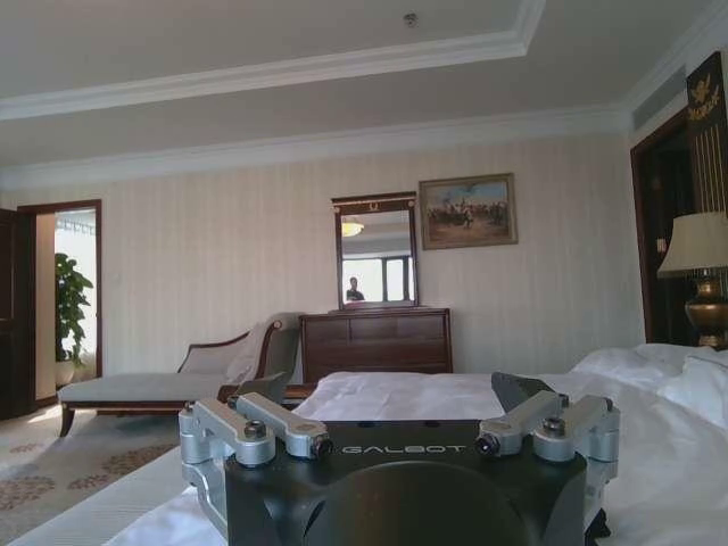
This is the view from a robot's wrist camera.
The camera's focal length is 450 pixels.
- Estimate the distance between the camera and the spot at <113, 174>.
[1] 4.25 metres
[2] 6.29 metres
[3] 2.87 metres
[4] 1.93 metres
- 1
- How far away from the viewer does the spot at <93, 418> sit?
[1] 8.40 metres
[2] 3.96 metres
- 2
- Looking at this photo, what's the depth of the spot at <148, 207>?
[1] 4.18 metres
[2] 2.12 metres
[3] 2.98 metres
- 1
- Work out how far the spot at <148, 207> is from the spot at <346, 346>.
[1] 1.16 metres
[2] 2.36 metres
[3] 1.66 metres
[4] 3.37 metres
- 2
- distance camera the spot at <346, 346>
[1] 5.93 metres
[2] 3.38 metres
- 2
